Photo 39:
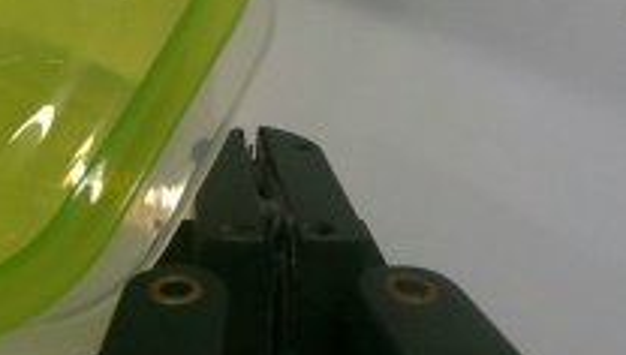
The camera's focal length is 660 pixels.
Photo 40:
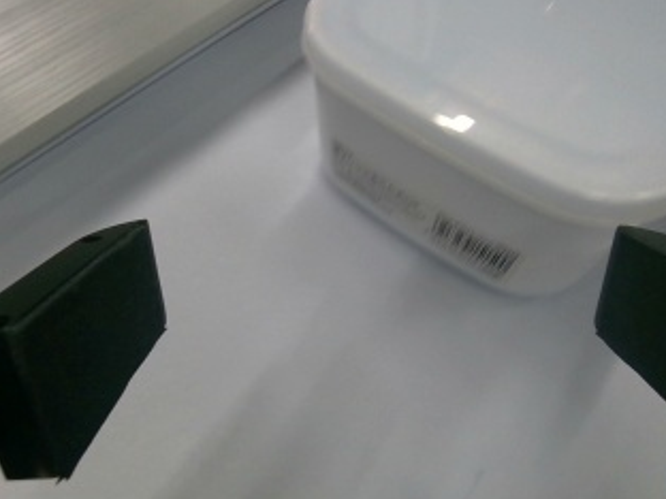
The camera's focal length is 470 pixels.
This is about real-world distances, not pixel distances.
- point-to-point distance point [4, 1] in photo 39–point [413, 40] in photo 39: 10.7 cm.
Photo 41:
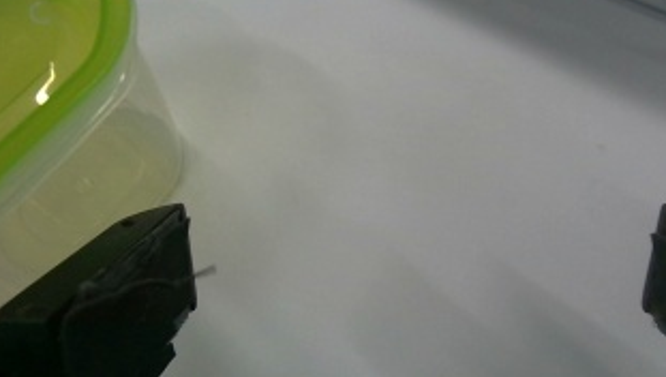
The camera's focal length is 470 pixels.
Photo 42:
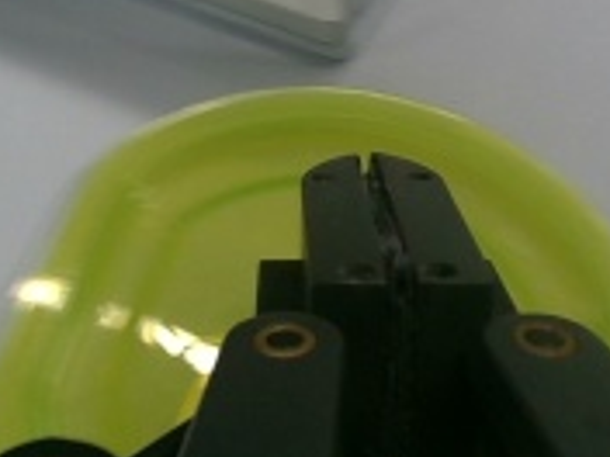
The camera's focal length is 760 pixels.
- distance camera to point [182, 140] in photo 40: 19.2 cm.
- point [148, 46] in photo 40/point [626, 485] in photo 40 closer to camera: Point [626, 485] in photo 40.
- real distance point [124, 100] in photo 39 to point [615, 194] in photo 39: 11.5 cm.
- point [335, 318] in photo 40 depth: 15.3 cm.
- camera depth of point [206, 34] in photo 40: 21.4 cm.
